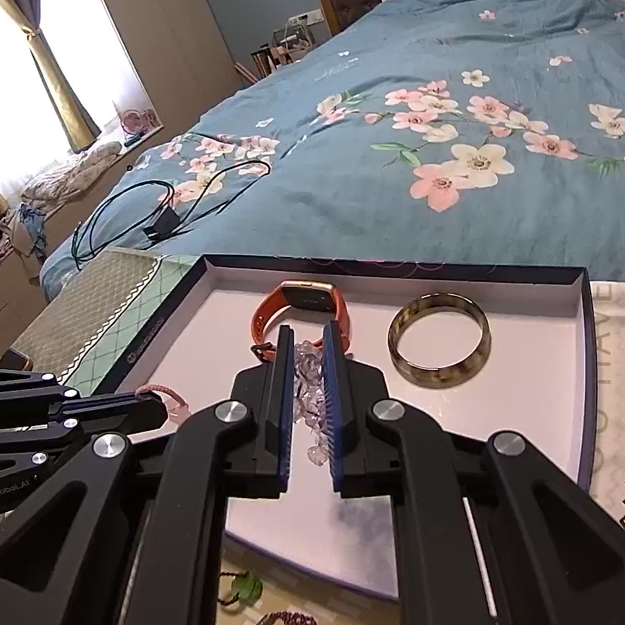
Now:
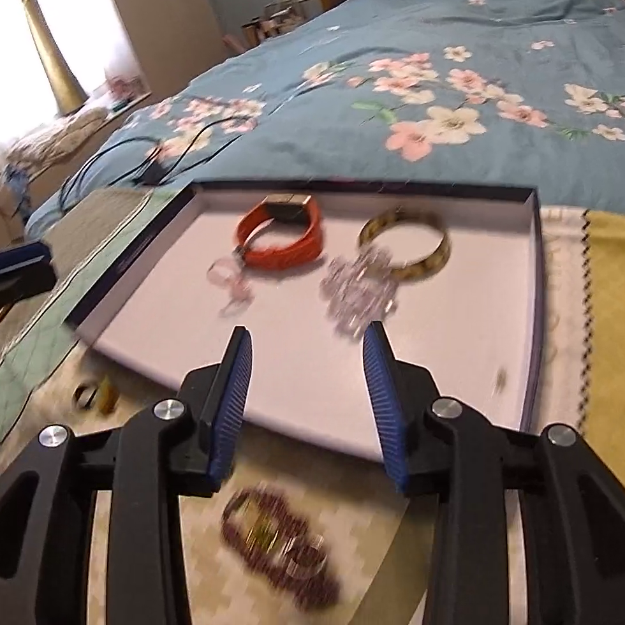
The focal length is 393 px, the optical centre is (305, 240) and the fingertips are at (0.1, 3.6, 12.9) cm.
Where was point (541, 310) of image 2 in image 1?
[591, 413]
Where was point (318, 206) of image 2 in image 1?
[343, 292]
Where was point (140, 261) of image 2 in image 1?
[151, 350]
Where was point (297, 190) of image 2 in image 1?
[319, 272]
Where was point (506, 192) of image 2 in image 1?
[553, 273]
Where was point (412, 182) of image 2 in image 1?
[448, 263]
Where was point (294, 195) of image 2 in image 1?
[316, 280]
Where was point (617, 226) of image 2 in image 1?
out of view
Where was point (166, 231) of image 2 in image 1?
[175, 315]
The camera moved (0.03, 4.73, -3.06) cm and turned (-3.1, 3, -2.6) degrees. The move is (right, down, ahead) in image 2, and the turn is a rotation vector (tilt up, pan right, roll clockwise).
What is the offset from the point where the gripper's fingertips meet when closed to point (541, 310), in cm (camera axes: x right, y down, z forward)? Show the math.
Same point in image 1: (591, 413)
Lens distortion: too large to triangulate
Depth ≈ 16.2 cm
Right of the camera ≈ 11.4 cm
Down from the camera ≈ 3.4 cm
Offset = (right, down, depth) - fingertips = (11.4, 3.4, 16.2) - (0.1, 3.6, 12.9) = (11.3, -0.2, 3.3) cm
If I closed now, would that point be between the fingertips? no
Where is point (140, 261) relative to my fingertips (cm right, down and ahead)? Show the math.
Same point in image 1: (151, 350)
Lens distortion: too large to triangulate
Depth ≈ 31.6 cm
Right of the camera ≈ -14.1 cm
Down from the camera ≈ 1.7 cm
Offset = (right, down, depth) - fingertips = (-14.1, 1.7, 31.6) - (0.1, 3.6, 12.9) = (-14.2, -1.9, 18.7) cm
If I closed now, would that point be between the fingertips? no
